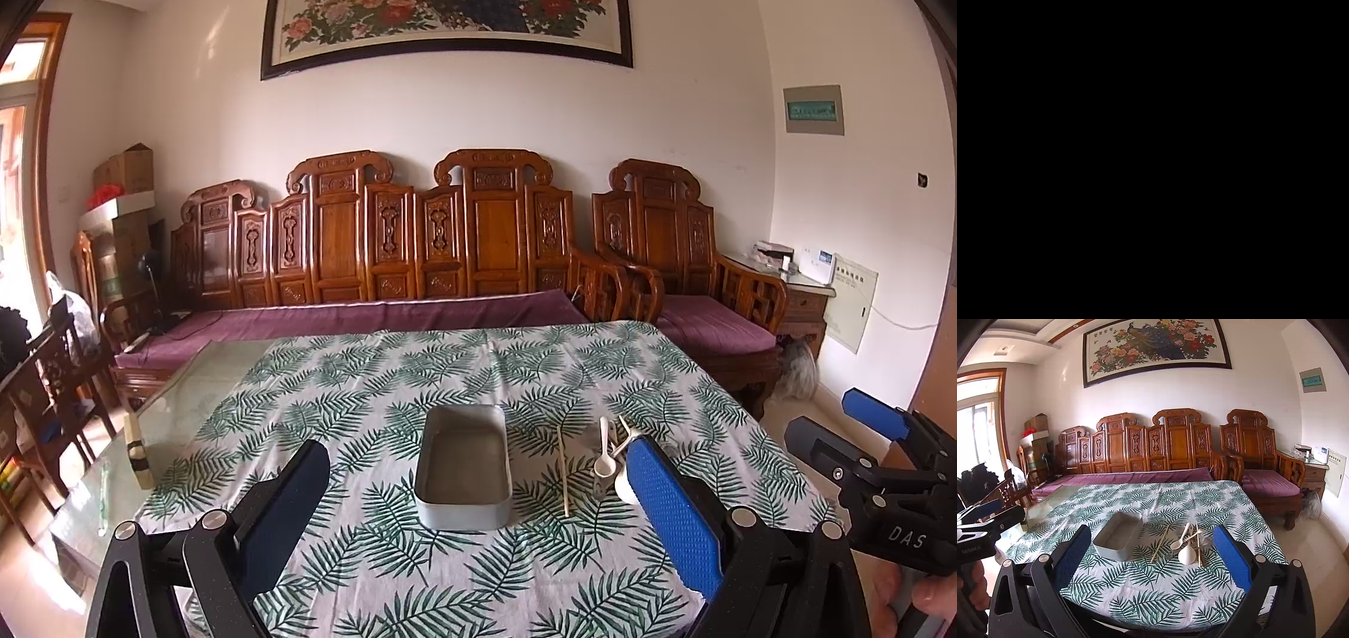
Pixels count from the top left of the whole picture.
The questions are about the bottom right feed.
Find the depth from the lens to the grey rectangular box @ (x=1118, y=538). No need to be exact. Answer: approx. 53 cm
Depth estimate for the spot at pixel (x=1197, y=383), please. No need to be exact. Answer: approx. 130 cm
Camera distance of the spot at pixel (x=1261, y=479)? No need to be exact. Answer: approx. 106 cm
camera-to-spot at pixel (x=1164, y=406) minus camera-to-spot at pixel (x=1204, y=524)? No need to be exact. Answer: approx. 93 cm
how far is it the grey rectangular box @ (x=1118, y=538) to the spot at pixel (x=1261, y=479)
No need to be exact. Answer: approx. 122 cm
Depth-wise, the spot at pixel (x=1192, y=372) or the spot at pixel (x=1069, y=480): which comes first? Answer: the spot at pixel (x=1192, y=372)
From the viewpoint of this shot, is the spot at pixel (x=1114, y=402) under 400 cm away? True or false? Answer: true
